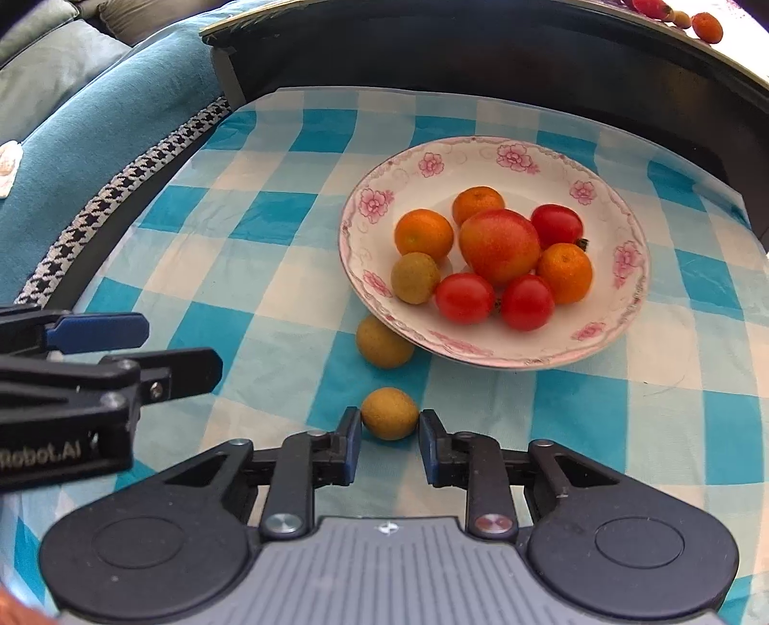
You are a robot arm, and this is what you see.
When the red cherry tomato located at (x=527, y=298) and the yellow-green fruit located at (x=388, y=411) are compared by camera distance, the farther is the red cherry tomato.
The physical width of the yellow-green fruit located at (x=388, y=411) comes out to 2.3 centimeters.
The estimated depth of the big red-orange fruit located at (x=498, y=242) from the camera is 16.9 centimeters.
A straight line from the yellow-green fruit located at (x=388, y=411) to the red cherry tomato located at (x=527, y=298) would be 8.7 centimeters long.
